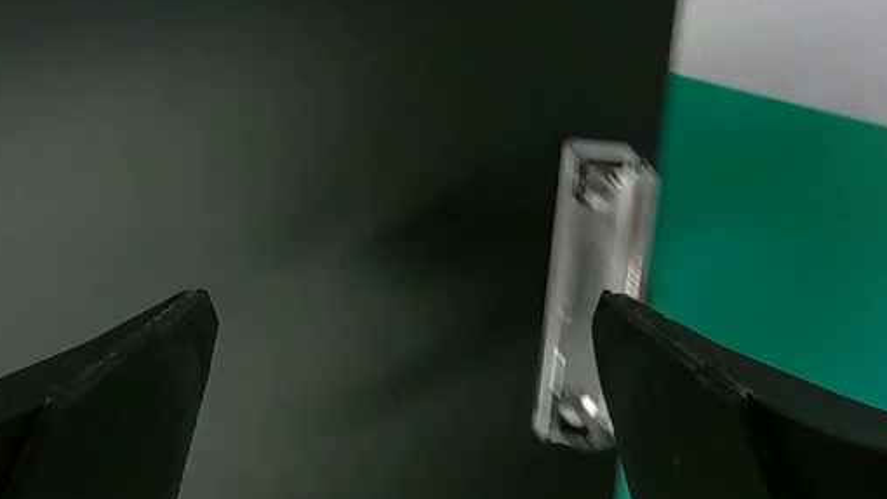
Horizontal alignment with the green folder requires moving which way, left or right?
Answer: right
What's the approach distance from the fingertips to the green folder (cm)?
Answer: 5.4 centimetres
